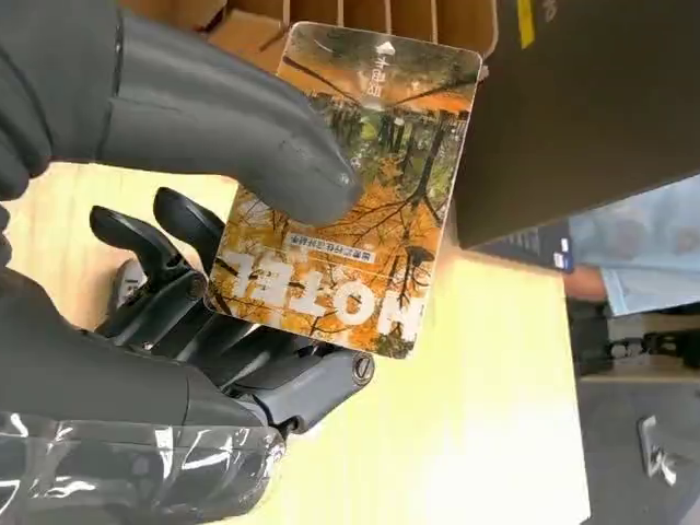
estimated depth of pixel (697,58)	26.5 cm
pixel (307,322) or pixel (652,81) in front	Pixel (307,322)
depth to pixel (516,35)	39.0 cm
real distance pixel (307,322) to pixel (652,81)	28.1 cm
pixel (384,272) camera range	12.0 cm
